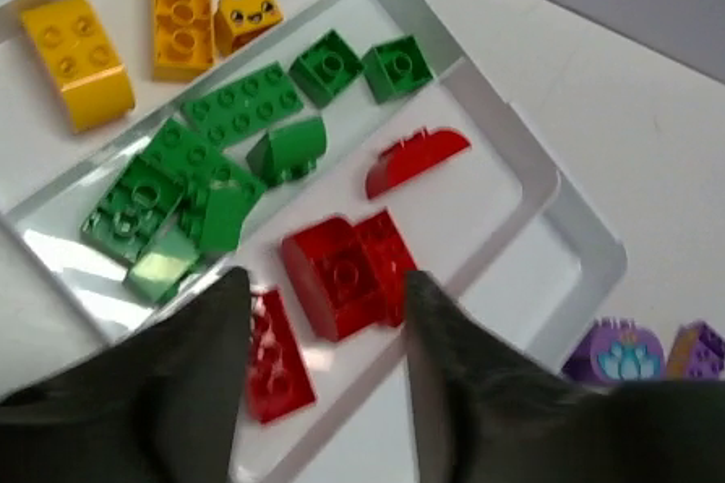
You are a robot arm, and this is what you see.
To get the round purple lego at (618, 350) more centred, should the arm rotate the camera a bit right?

yes

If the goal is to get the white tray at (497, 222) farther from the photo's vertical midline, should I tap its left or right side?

left

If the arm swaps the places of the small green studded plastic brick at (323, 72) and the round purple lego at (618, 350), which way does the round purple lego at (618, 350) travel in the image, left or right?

left

